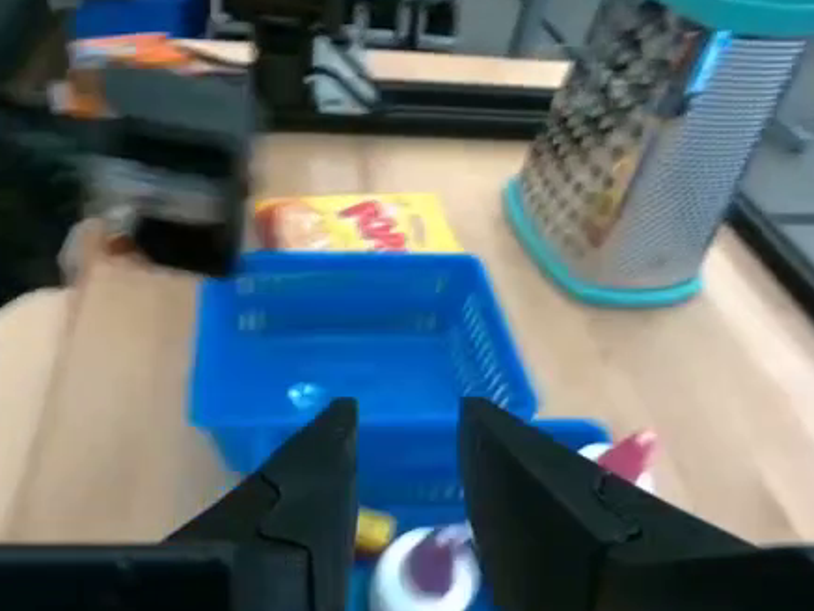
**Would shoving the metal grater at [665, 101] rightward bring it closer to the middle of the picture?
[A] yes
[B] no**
[B]

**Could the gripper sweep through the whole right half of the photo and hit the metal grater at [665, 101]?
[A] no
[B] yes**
[B]

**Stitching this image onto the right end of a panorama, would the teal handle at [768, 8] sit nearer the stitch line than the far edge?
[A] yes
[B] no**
[B]

